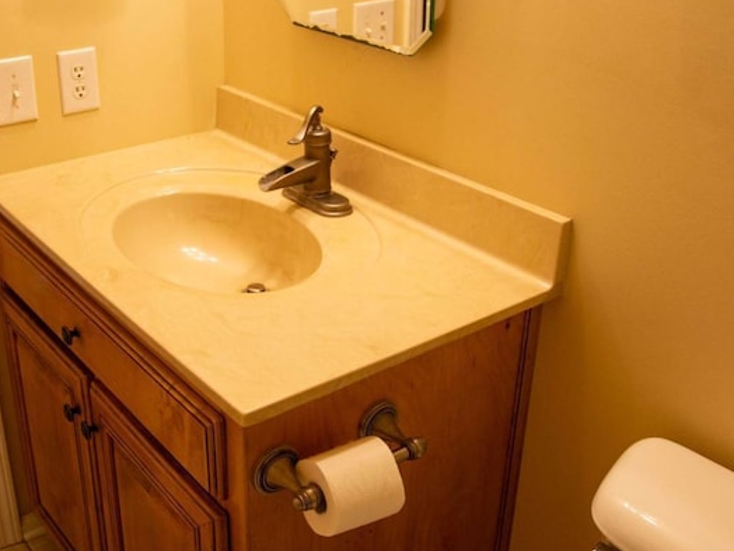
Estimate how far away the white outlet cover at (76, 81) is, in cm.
171.0
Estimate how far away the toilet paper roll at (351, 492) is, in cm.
107.6
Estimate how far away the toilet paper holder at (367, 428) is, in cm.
112.2
